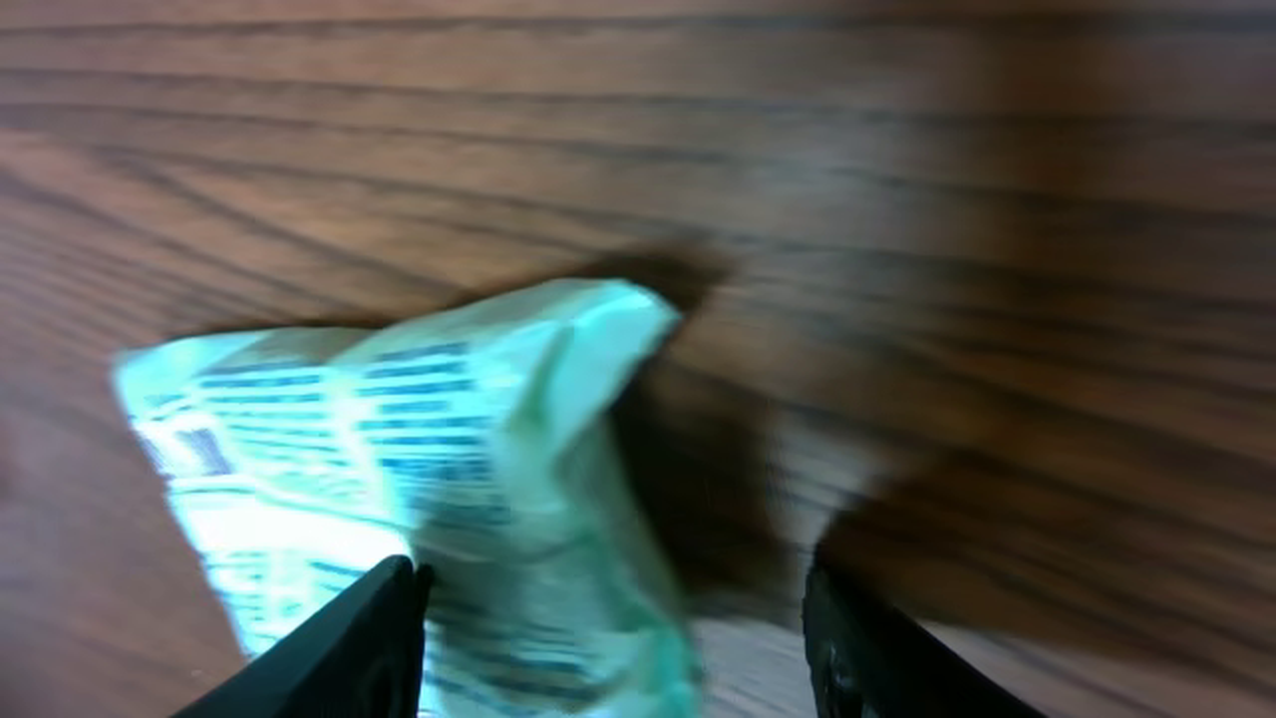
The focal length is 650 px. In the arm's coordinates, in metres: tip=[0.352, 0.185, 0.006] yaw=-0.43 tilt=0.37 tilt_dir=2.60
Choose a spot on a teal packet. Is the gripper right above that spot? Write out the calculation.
Teal packet: at (351, 445)
Where the gripper would land: (630, 593)
Error right in the picture: about -0.039 m
Error up in the picture: about 0.021 m
Picture right, in the arm's axes = (cos(yaw), sin(yaw)) = (cos(-0.43), sin(-0.43)) = (0.909, -0.417)
Picture up, in the arm's axes = (-sin(yaw), cos(yaw)) = (0.417, 0.909)
Move = error right * picture right + error up * picture up = -0.039 * (0.909, -0.417) + 0.021 * (0.417, 0.909) = (-0.027, 0.035) m
New position = tip + move = (0.352, 0.185) + (-0.027, 0.035) = (0.325, 0.220) m
Length of the move = sqrt((-0.027)^2 + 0.035^2) = 0.044 m
Lined up (within 0.02 m)? 0.044 >= 0.02, so no
